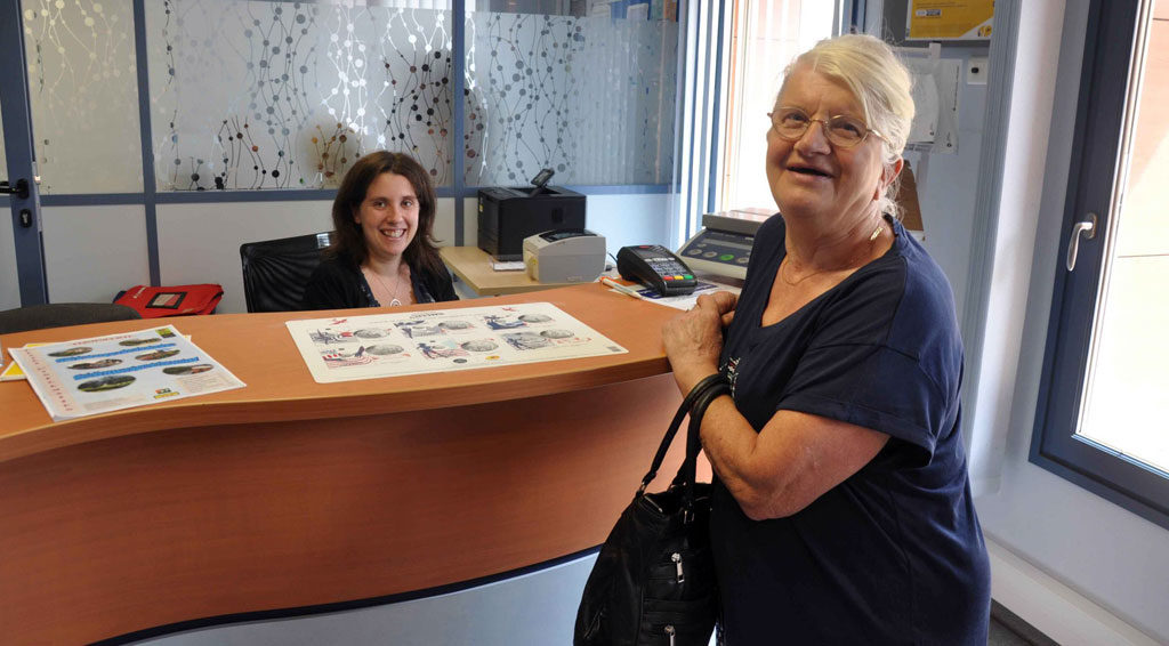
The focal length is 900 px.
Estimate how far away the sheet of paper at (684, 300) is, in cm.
212.1
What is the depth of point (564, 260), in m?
3.637
